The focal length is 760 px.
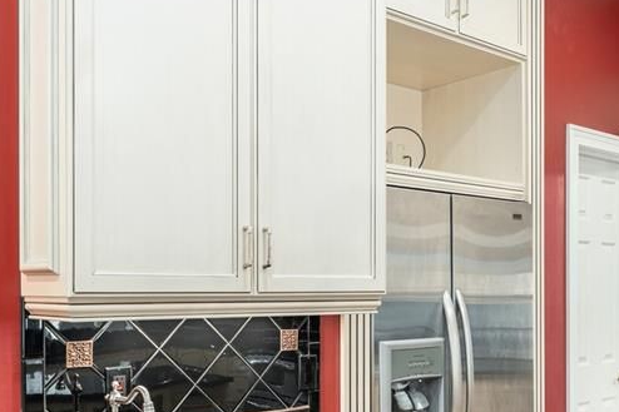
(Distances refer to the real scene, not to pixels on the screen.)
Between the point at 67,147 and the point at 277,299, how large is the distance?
0.67m

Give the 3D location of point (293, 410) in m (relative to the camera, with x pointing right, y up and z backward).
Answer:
(-0.05, -0.70, -2.56)

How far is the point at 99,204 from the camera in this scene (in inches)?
71.1

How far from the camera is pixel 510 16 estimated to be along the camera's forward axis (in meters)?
3.30

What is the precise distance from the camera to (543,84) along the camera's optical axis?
342cm

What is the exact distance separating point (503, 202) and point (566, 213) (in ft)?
1.94

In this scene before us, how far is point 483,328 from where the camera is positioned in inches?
116

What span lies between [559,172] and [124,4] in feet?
7.44

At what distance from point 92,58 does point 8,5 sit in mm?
401

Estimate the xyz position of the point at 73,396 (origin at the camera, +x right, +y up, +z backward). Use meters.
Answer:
(-0.65, -0.53, -2.11)

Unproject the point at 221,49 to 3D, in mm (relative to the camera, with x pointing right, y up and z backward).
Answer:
(-223, 396, -2029)

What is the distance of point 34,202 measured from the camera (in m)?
1.91

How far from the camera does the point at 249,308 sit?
2.03m

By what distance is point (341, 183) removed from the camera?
2.23 metres

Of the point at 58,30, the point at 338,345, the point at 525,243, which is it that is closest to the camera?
the point at 58,30

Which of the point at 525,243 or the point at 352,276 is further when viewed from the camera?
the point at 525,243

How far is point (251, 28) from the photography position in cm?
209

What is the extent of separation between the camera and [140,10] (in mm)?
1916

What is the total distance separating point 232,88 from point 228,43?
0.38ft

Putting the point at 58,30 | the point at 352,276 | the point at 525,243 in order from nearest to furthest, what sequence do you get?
1. the point at 58,30
2. the point at 352,276
3. the point at 525,243

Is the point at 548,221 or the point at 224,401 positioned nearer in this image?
the point at 224,401

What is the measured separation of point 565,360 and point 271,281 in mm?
1977

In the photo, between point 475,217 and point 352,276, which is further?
point 475,217
